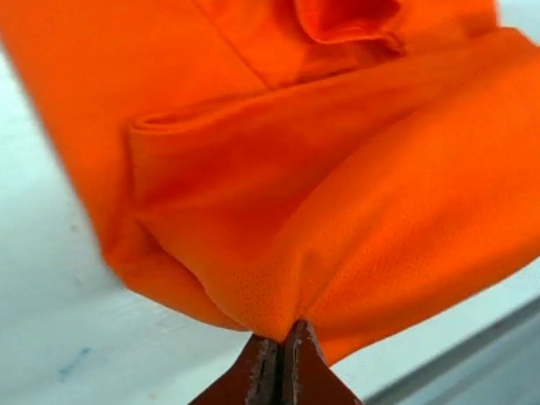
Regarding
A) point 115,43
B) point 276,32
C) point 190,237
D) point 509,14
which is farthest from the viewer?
point 509,14

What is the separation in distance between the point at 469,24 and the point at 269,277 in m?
0.24

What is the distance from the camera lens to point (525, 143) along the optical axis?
0.19 meters

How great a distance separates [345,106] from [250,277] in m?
0.14

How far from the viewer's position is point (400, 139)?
167mm

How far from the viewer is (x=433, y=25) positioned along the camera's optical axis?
0.963ft

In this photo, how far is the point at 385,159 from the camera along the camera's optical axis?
0.16 m

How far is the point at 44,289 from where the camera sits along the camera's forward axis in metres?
0.21

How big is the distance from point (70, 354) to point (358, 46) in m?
0.19

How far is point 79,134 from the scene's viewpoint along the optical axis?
0.21m

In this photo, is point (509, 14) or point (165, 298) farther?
point (509, 14)

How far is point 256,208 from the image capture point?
0.21m

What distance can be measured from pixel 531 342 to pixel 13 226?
0.32m

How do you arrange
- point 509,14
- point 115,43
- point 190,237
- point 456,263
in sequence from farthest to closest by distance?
1. point 509,14
2. point 115,43
3. point 190,237
4. point 456,263

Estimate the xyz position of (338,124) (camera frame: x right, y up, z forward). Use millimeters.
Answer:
(32, 36, 250)

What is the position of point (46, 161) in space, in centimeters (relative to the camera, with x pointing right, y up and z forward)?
(-8.4, 1.5, 21.1)

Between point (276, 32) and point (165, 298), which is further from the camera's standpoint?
point (276, 32)

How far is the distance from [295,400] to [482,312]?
0.27 metres

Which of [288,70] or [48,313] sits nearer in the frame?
[48,313]

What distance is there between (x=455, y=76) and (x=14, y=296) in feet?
0.75

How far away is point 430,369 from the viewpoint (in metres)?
0.30

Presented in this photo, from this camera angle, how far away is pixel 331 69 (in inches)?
10.29

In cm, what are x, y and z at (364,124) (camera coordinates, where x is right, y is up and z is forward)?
(4.5, 3.6, 25.3)
